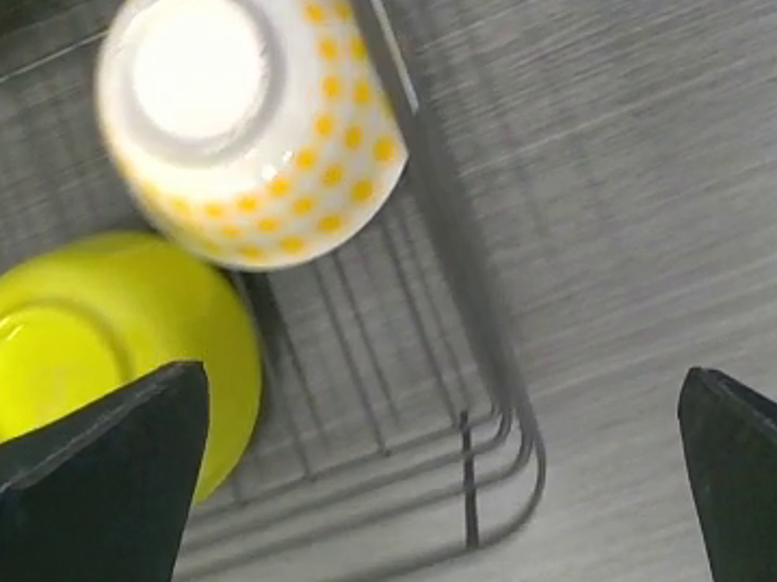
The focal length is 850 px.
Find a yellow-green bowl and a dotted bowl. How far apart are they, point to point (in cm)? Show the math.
Yellow-green bowl: at (83, 319), depth ≈ 27.5 cm
Dotted bowl: at (245, 117), depth ≈ 26.3 cm
Gap in the image plane ≈ 8.5 cm
Depth gap = 27.5 - 26.3 = 1.2 cm
Distance = sqrt(gap in the image plane^2 + depth gap^2) = sqrt(8.5^2 + 1.2^2) = 8.6 cm
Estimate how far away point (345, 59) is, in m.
0.273
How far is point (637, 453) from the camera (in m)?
0.320
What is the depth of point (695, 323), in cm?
31.7
